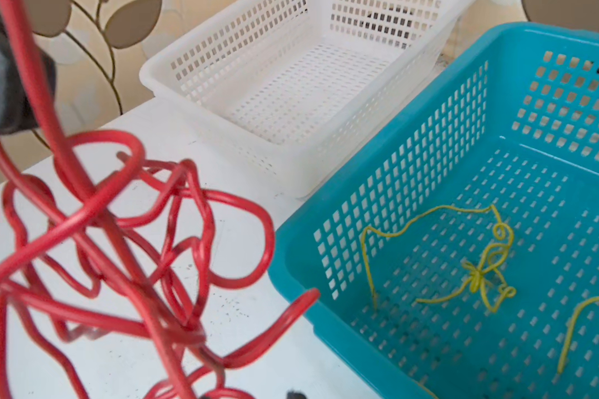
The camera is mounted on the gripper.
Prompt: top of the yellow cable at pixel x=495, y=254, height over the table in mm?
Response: 20 mm

